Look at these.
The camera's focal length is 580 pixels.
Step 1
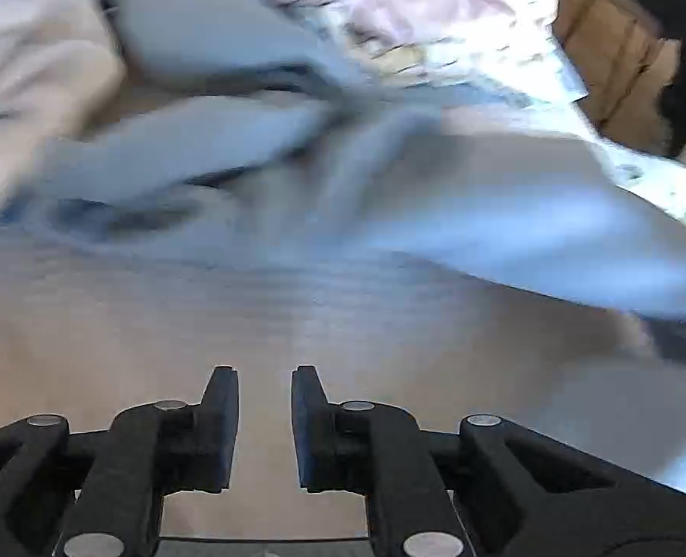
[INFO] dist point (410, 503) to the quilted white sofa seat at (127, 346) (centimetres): 21.9
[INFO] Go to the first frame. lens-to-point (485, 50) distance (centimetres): 41.2
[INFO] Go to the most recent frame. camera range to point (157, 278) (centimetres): 29.2
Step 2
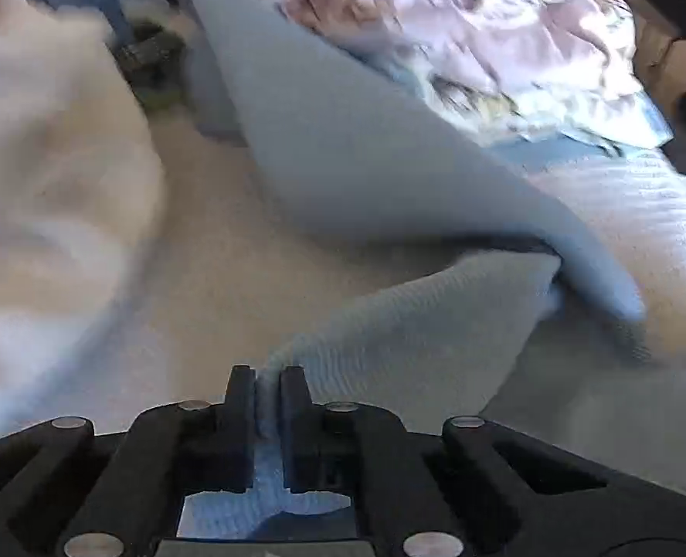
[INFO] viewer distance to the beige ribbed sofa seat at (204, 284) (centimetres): 27.3
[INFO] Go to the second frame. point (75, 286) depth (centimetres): 22.0
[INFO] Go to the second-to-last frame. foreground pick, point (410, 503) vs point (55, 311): point (410, 503)
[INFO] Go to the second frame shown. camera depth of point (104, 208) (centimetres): 23.7
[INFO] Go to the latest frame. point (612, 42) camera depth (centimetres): 35.9
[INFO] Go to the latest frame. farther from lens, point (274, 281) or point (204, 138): point (204, 138)
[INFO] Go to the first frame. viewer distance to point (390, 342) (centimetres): 30.0
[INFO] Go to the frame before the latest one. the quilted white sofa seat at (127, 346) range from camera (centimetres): 26.1
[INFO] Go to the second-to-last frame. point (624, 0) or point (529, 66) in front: point (529, 66)
